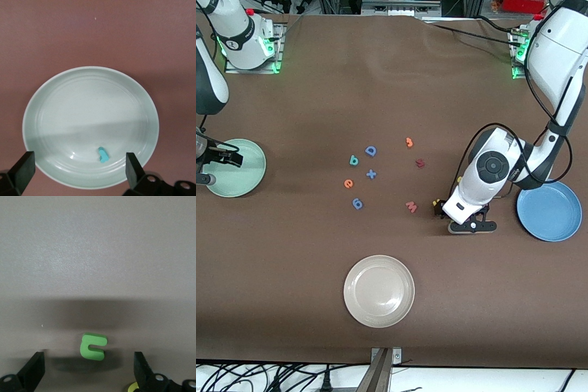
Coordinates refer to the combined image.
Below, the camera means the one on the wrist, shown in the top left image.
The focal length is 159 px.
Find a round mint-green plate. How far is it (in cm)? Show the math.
Position in the image: (54, 106)
Opposite edges: (22, 127), (158, 127)
Size in pixels = 158 - 22 = 136 px
Actual size: about 19.7 cm
Depth = focal length * actual size / size in pixels = 159 * 19.7 / 136 = 23.0 cm
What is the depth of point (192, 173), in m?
0.283
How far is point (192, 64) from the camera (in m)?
0.228
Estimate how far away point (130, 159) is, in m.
0.132
